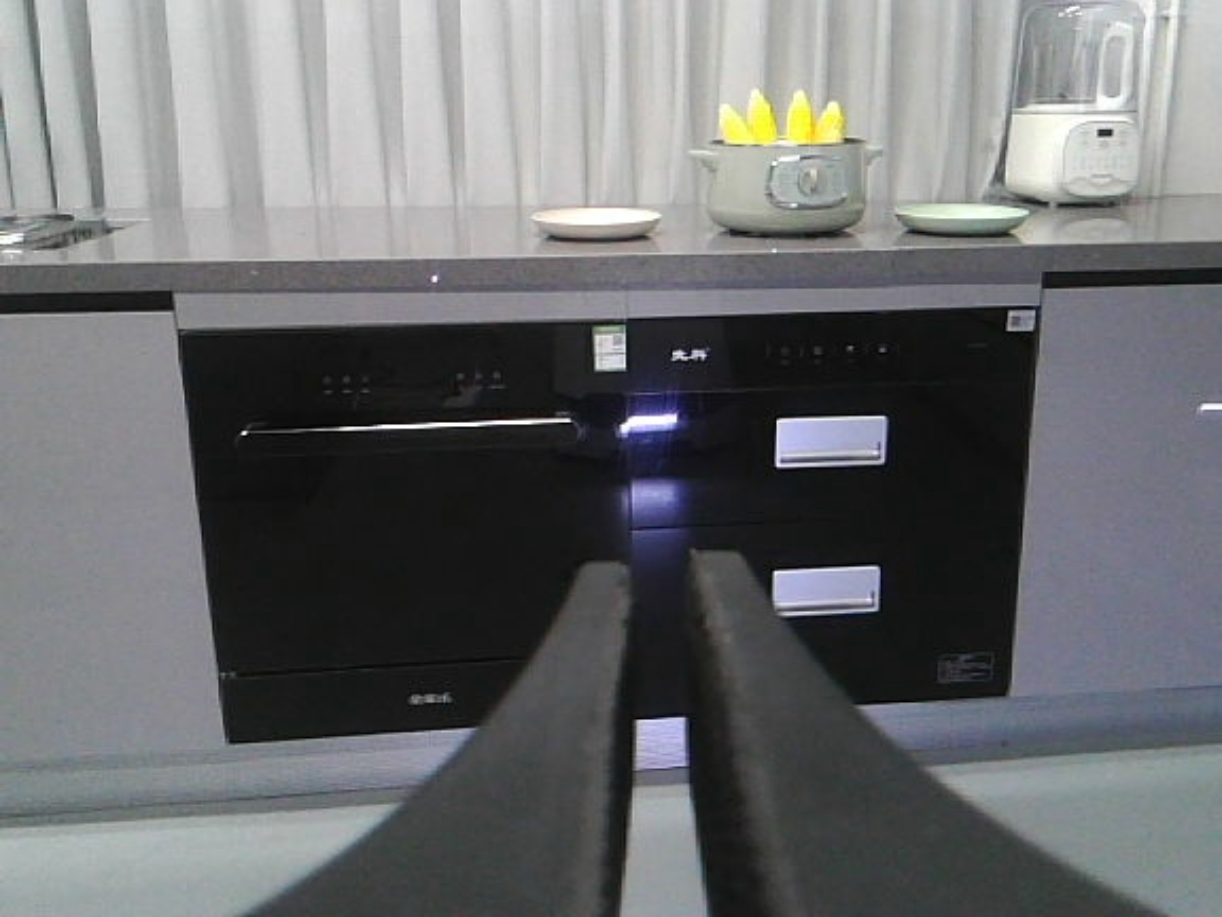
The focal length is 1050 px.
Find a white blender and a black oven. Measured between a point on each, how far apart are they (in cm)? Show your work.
White blender: at (1072, 122), depth ≈ 186.2 cm
Black oven: at (412, 482), depth ≈ 147.6 cm
Gap across the image ≈ 122.2 cm
Depth gap = 186.2 - 147.6 = 38.6 cm
Distance = √(gap across the image² + depth gap²) = √(122.2² + 38.6²) = 128.2 cm
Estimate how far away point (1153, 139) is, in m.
2.082
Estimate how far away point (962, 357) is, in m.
1.505
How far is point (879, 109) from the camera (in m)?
2.087
